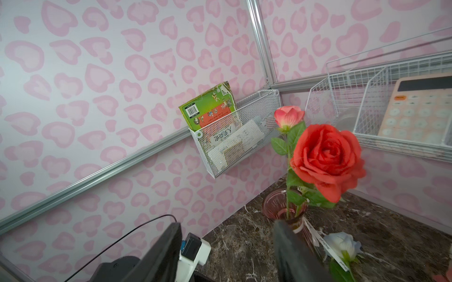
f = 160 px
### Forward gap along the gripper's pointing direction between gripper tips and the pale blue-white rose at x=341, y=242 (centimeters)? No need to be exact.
18 cm

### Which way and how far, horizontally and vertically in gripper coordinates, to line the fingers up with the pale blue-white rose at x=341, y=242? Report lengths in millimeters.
right by 283 mm / down by 289 mm

